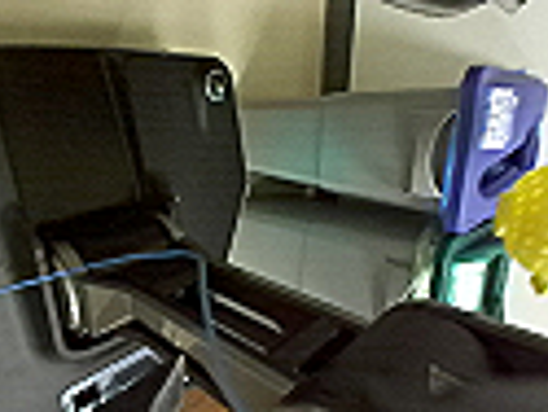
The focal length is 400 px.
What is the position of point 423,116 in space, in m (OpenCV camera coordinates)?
(0.288, -0.176, 0.806)

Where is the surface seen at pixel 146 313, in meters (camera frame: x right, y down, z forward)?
(-0.136, 0.115, 0.414)

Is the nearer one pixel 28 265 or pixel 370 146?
pixel 28 265

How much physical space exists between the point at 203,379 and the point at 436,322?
0.618 feet

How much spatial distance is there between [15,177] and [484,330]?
0.529 metres

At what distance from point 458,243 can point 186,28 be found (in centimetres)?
79.4

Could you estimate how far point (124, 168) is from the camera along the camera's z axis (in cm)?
62.5

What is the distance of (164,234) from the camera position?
0.562m

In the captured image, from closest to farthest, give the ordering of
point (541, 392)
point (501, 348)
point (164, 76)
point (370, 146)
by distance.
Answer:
point (541, 392) < point (501, 348) < point (164, 76) < point (370, 146)

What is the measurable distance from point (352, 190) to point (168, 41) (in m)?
0.567

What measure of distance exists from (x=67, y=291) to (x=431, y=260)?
0.663m

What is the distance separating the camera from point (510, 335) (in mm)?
269

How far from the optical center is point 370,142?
870 millimetres

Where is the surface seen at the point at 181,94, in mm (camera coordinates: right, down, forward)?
(-159, -193, 675)

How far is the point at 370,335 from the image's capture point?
280 mm

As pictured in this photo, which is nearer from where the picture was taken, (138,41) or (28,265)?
(28,265)

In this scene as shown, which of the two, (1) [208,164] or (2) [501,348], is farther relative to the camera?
(1) [208,164]

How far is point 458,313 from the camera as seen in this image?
0.959 feet

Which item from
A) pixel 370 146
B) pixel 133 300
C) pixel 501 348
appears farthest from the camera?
pixel 370 146

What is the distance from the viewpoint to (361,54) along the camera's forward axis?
1311 millimetres

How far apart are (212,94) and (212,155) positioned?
0.363ft

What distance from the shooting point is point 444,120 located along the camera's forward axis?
2.566 feet

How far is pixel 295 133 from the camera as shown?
1000 millimetres
